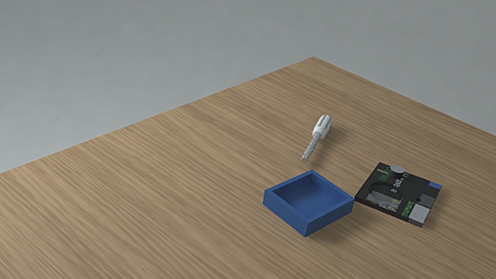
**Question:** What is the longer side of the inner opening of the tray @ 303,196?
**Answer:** 3 inches.

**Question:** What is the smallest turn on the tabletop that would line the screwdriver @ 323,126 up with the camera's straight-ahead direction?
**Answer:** 17°.

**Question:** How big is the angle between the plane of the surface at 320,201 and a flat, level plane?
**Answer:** 0°.

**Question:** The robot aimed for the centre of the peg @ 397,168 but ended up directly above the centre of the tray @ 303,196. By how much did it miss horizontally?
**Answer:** 6 inches.

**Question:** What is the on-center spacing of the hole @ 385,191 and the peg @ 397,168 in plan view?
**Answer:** 2 inches.

